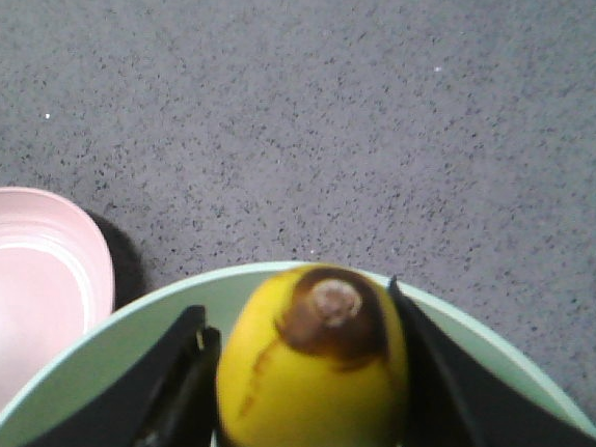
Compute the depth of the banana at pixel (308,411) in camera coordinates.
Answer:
3.2 in
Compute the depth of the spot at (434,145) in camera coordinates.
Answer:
12.6 in
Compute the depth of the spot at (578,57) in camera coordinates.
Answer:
13.4 in
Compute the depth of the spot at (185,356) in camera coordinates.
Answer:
3.6 in
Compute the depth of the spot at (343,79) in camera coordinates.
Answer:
14.4 in
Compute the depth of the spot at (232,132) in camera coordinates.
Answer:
14.0 in
